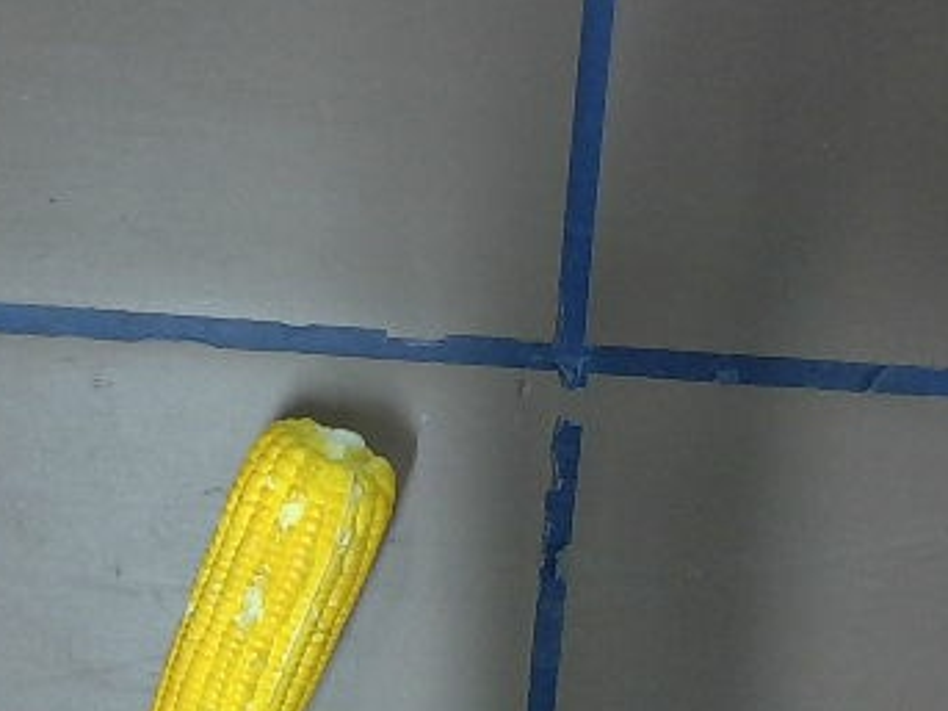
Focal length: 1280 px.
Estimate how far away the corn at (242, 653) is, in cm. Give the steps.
Real size ≈ 4.7 cm
Edges: (179, 628), (315, 683)
Size in pixels = sqrt((315 - 179)^2 + (683 - 628)^2) = 147 px
Depth = focal length * real size / size in pixels = 1280 * 4.7 / 147 = 40.9 cm
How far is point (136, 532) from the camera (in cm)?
44.4
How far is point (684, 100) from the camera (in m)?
0.413
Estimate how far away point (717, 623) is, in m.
0.452
